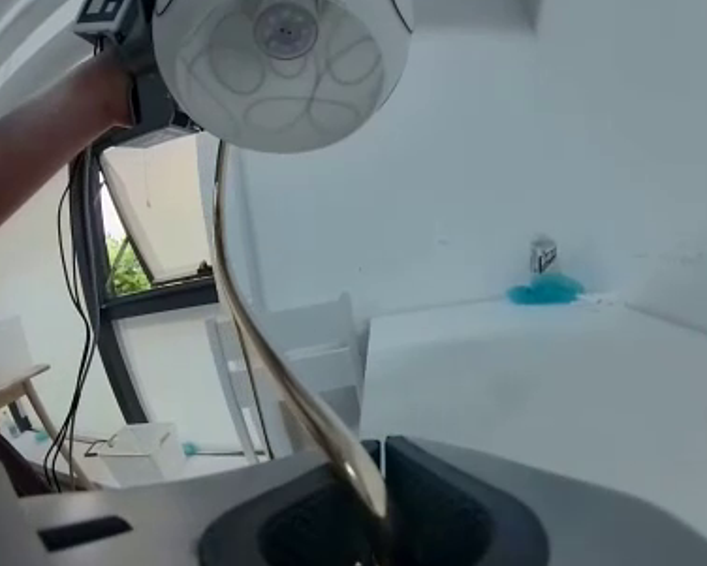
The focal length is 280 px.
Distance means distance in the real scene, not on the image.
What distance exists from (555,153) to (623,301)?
455 mm

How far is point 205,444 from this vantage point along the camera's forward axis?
4.025 feet

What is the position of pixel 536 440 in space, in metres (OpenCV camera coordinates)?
(0.163, 0.140, 0.200)

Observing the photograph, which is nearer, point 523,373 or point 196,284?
point 523,373

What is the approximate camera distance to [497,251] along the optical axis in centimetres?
72.6

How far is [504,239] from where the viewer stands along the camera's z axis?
71.9cm

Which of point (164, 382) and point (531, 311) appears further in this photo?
point (164, 382)

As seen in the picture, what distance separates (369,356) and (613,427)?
1.242 ft

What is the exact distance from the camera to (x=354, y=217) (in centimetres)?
75.4

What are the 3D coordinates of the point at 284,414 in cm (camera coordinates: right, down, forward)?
(-21.2, 39.2, 79.1)

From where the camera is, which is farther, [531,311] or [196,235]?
[196,235]

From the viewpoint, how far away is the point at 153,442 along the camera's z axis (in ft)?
3.347

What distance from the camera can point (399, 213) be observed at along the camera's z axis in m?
0.741

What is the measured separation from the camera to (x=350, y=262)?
77.1cm

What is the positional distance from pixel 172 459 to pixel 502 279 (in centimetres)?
155.0

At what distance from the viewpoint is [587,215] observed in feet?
2.154

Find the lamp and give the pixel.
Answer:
(281,27)

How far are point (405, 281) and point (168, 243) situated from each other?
4.190 ft
